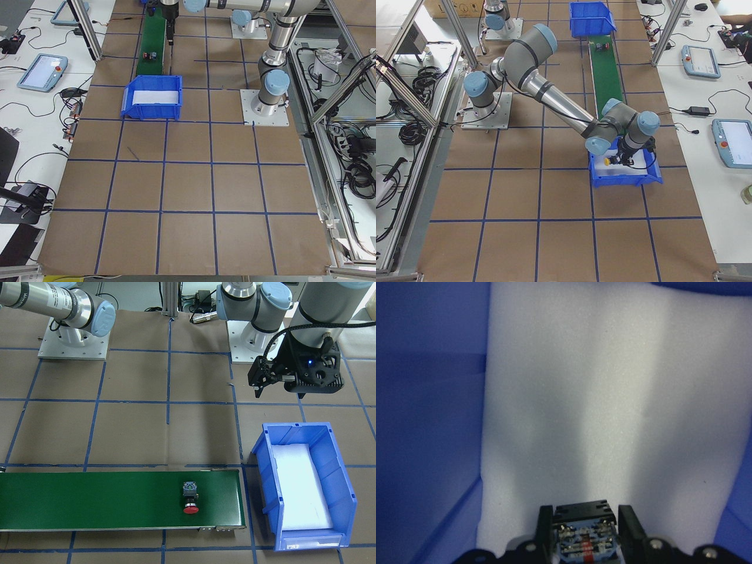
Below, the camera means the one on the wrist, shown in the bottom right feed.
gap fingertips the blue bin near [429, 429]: 10.0 cm.
